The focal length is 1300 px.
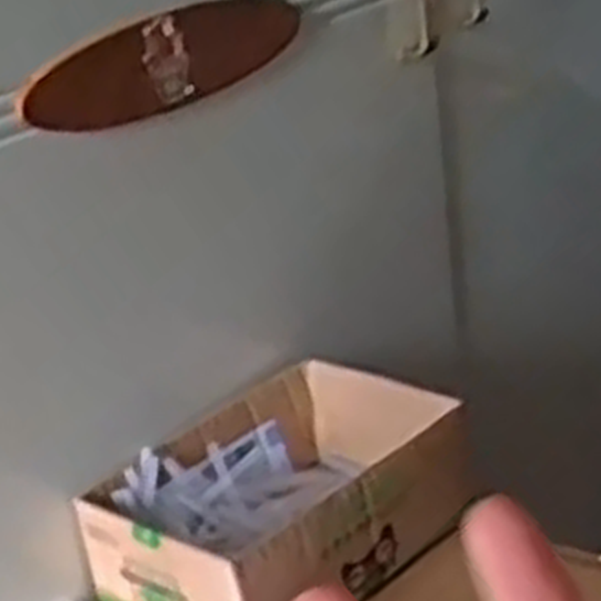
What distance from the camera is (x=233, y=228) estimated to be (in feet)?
2.85

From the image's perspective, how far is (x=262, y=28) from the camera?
73.0 cm

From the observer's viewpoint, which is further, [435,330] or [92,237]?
[435,330]

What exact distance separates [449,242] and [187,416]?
0.23m

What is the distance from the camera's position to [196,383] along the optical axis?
34.62 inches

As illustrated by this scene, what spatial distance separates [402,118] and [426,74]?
35 millimetres

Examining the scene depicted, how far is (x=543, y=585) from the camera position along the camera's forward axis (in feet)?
0.69

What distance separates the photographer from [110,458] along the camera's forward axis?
2.787 ft

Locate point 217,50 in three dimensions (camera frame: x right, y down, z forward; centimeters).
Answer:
(-4.5, -13.8, 72.4)

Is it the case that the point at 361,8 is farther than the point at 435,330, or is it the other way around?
the point at 435,330

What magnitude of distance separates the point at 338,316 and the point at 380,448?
15.1cm

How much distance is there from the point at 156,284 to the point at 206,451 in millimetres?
157

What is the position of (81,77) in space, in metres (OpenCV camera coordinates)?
(-0.106, -0.109, 0.648)

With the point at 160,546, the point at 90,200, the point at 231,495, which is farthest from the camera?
the point at 90,200

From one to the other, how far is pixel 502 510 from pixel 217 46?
0.55 m

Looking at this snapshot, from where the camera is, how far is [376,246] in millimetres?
912

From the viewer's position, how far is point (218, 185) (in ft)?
2.80

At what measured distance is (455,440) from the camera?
73.5 cm

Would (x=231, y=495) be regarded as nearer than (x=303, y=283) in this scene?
Yes

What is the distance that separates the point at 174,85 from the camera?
27.56 inches

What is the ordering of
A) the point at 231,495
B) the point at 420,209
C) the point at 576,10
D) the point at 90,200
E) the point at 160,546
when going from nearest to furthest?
the point at 160,546
the point at 231,495
the point at 90,200
the point at 420,209
the point at 576,10

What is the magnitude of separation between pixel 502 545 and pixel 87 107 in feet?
1.58

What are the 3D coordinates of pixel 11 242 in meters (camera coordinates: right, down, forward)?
(-0.173, -0.035, 0.800)
